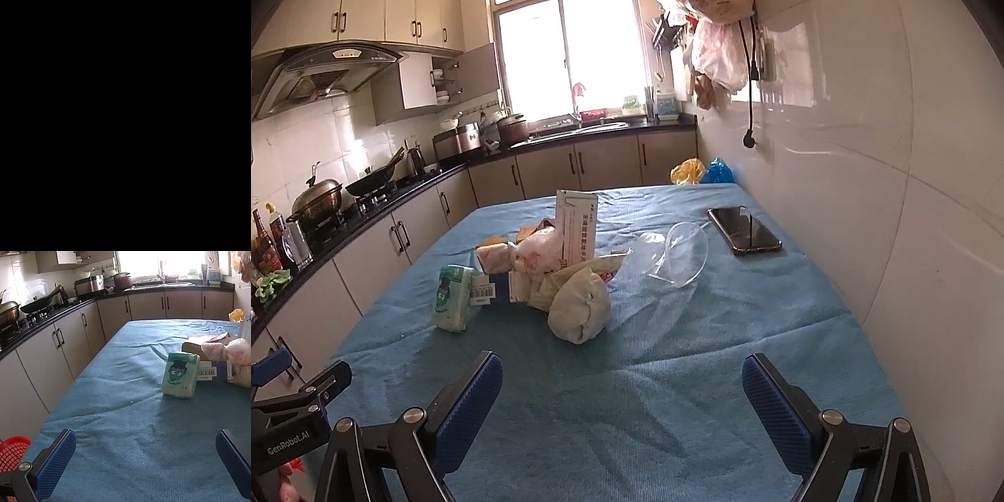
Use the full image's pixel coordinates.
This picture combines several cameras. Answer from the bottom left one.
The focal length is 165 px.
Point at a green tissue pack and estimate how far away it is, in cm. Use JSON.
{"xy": [179, 375], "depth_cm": 27.1}
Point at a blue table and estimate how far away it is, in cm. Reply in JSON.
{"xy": [147, 446], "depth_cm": 21.5}
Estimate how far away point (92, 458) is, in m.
0.204
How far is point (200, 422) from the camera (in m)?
0.237
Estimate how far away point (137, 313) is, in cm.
160.6
